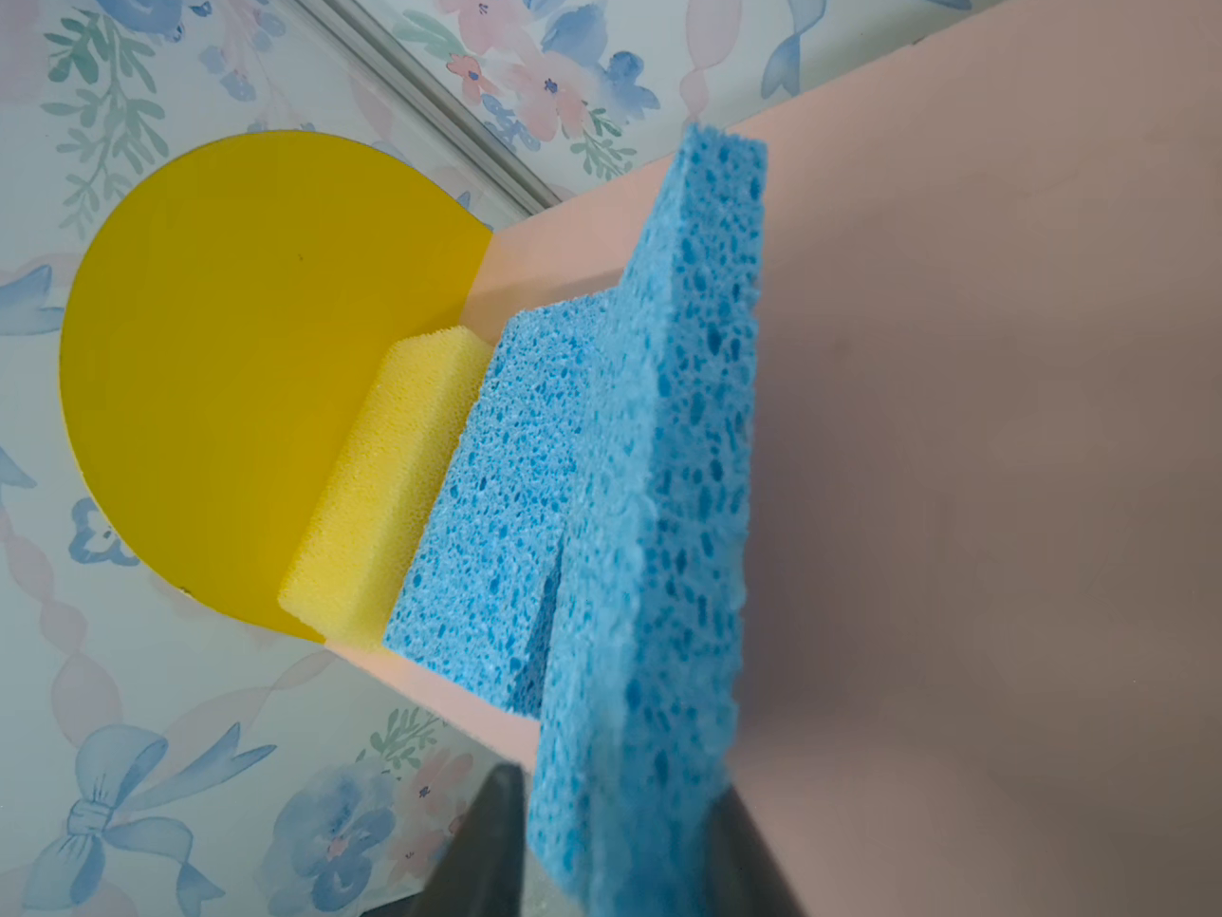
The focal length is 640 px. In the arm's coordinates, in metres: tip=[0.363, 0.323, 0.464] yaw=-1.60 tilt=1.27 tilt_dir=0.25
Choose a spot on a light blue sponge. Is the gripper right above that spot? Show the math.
Light blue sponge: pixel (643, 661)
Spot straight below the gripper: (597, 798)
Gap right in the image ≈ 0.020 m
Gap up in the image ≈ 0.010 m
Image right, in the arm's axes = (cos(yaw), sin(yaw)) = (cos(-1.60), sin(-1.60)) = (-0.029, -1.000)
Image up, in the arm's axes = (-sin(yaw), cos(yaw)) = (1.000, -0.029)
Move = gap right × image right + gap up × image up = 0.020 × (-0.029, -1.000) + 0.010 × (1.000, -0.029) = (0.009, -0.020) m
Goal = tip + move = (0.363, 0.323) + (0.009, -0.020) = (0.372, 0.303) m
Length of the move = √(0.009² + (-0.020)²) = 0.022 m
Lined up (within 0.02 m)? 0.022 ≥ 0.02, so no
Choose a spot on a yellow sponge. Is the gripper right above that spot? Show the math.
Yellow sponge: pixel (340, 589)
Spot straight below the gripper: (597, 798)
Gap right in the image ≈ -0.131 m
Gap up in the image ≈ 0.081 m
Image right, in the arm's axes = (cos(yaw), sin(yaw)) = (cos(-1.60), sin(-1.60)) = (-0.029, -1.000)
Image up, in the arm's axes = (-sin(yaw), cos(yaw)) = (1.000, -0.029)
Move = gap right × image right + gap up × image up = -0.131 × (-0.029, -1.000) + 0.081 × (1.000, -0.029) = (0.085, 0.129) m
Goal = tip + move = (0.363, 0.323) + (0.085, 0.129) = (0.448, 0.452) m
Length of the move = √(0.085² + 0.129²) = 0.154 m
Lined up (within 0.02 m)? 0.154 ≥ 0.02, so no
